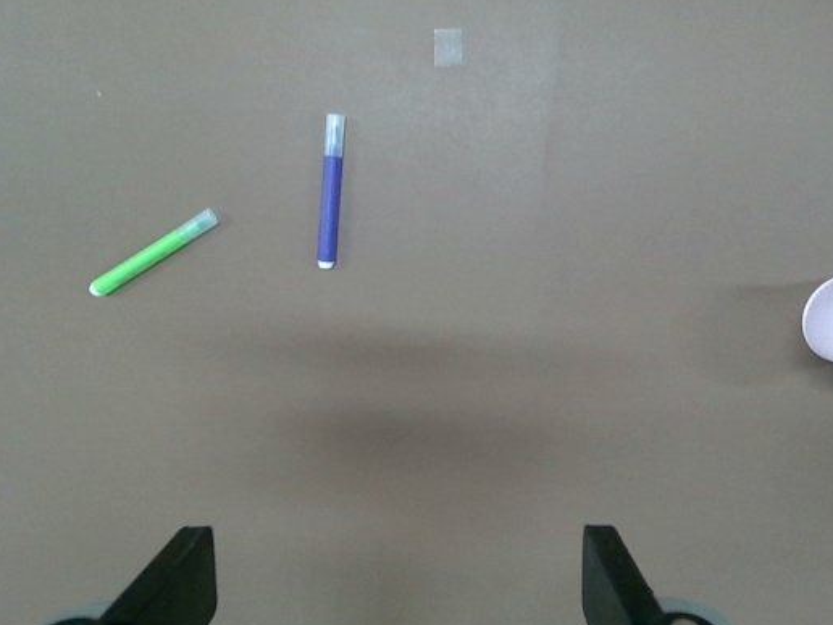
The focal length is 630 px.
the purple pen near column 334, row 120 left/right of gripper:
Left
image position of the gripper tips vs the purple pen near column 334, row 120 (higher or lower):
Lower
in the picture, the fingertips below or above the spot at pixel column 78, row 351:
Below
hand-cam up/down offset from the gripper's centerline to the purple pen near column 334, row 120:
Up: 0.186 m
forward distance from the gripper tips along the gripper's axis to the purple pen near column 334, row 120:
0.387 m
